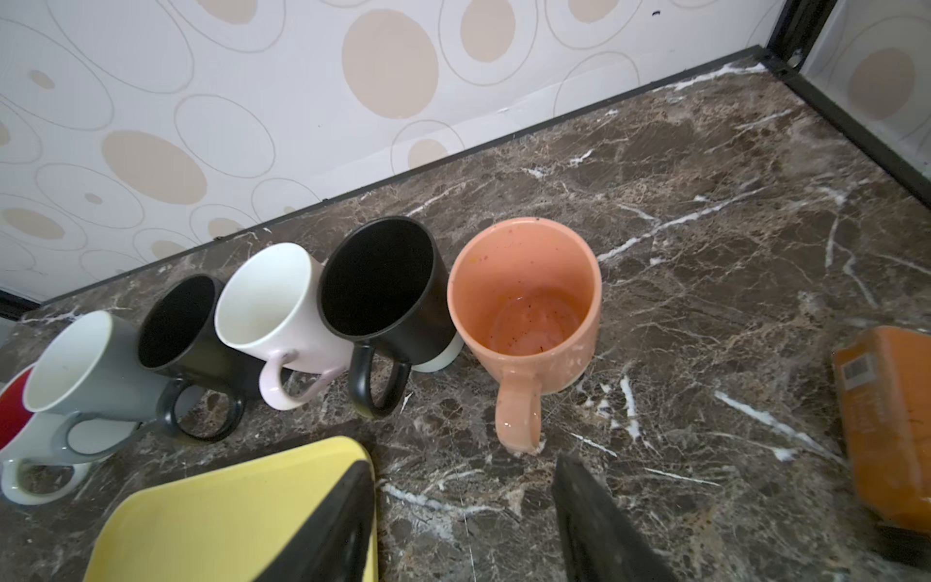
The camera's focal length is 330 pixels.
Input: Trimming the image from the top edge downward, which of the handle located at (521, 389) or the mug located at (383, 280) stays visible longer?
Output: the handle
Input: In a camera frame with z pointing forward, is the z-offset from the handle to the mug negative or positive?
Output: positive
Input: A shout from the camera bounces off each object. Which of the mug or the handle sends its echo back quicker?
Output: the handle
